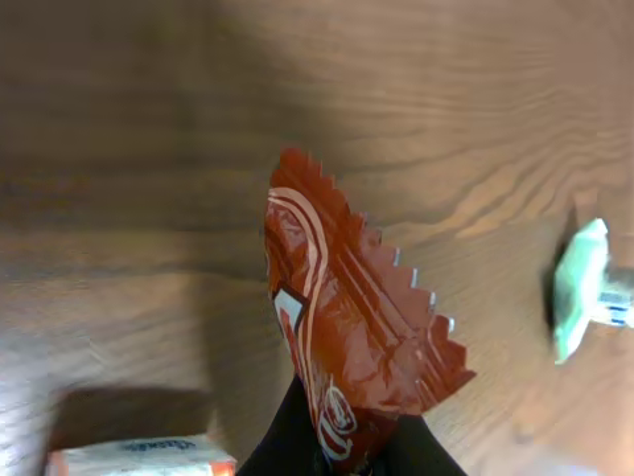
Ranking the wrapper located at (344, 317) and pixel (83, 184) by depth, the farther comes out as pixel (83, 184).
The distance between the lens and pixel (632, 369) is 0.62m.
The 3D distance between the wrapper located at (344, 317) and pixel (632, 369) comes to 0.76m.
Measured from the camera, pixel (448, 61) is 0.27m away.
From the camera's viewpoint, the closer of pixel (588, 217) and pixel (61, 397) is pixel (61, 397).
